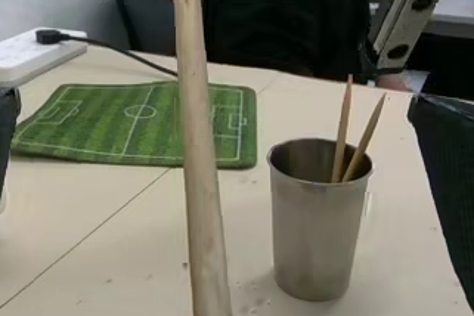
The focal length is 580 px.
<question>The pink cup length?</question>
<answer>I don't see any pink cup in this image.</answer>
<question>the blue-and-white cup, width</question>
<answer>I can't spot any blue-and-white cup.</answer>
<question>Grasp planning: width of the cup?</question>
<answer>My estimate is 5.3 centimeters.</answer>
